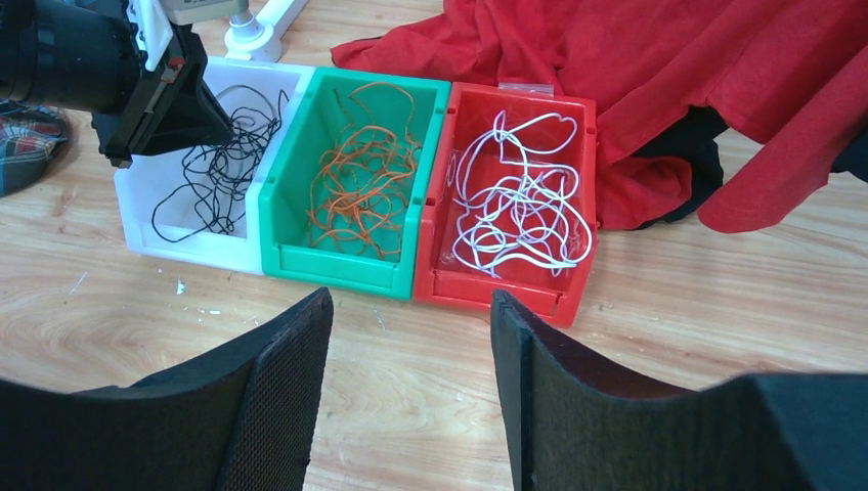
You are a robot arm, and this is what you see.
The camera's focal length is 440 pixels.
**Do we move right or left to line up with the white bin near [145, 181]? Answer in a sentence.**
To grasp the white bin near [145, 181], the jaws have to slide left.

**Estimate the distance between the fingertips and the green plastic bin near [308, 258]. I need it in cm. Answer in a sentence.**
Measured from the fingertips, the green plastic bin near [308, 258] is 20.7 centimetres away.

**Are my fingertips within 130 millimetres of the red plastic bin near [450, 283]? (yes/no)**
No.

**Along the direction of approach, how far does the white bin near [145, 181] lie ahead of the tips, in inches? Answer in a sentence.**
Moving straight along its axis, the tool tip reaches the level of the white bin near [145, 181] after 7.3 inches.

